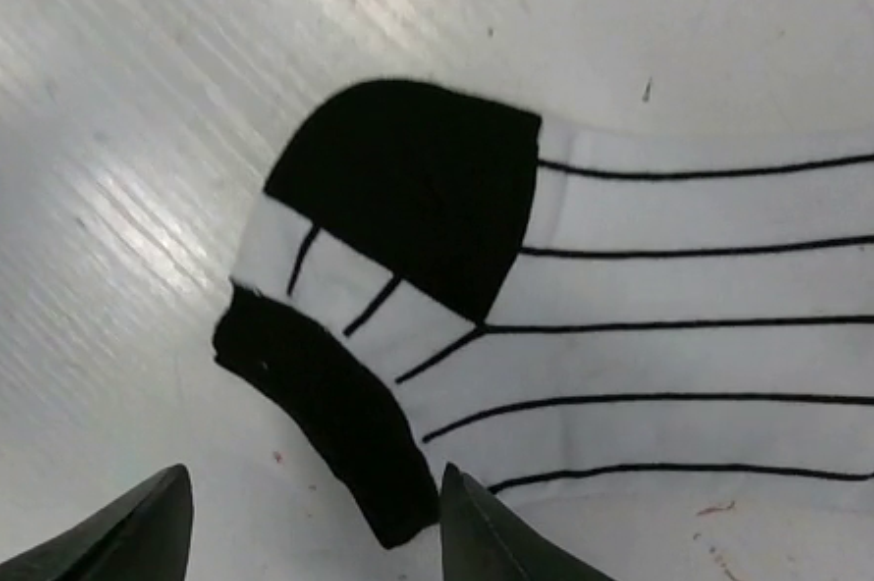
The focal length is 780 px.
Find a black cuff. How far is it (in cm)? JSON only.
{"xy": [270, 342], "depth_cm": 18.4}
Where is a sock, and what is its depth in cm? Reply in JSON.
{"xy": [552, 307], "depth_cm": 17.5}
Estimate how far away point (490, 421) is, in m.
0.182
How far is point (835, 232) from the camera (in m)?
0.166
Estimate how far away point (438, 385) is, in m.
0.182
